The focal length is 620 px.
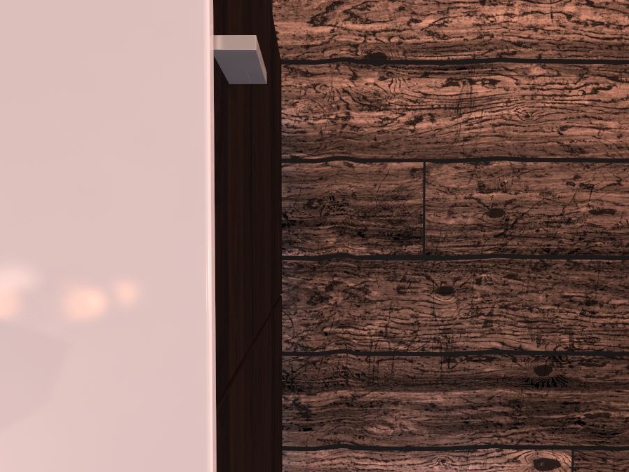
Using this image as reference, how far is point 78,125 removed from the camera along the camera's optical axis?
295 mm

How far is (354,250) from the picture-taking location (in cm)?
123

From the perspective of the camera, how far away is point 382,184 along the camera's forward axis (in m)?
1.23

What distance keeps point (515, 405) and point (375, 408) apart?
283 mm

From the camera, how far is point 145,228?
29 centimetres

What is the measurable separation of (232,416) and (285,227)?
2.79 feet

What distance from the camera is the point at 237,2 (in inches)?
17.0

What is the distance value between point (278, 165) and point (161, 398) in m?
0.64

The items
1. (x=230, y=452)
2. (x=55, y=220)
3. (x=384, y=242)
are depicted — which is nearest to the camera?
(x=55, y=220)

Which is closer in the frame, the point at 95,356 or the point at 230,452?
the point at 95,356

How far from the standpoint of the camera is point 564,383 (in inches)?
48.7

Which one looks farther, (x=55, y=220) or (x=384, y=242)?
(x=384, y=242)

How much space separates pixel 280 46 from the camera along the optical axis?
1245 millimetres

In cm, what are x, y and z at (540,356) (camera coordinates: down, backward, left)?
(24, -123, -45)

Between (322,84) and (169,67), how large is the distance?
38.3 inches

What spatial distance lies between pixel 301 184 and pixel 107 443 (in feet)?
3.15

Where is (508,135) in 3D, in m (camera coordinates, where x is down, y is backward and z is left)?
(-0.20, -1.24, -0.38)

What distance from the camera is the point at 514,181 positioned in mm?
1233

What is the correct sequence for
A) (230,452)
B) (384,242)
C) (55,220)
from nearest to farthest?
1. (55,220)
2. (230,452)
3. (384,242)

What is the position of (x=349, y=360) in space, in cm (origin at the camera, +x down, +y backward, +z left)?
(25, -123, -7)

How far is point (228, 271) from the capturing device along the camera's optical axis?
0.38 metres

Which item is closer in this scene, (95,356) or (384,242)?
(95,356)

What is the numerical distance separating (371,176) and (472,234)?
231mm
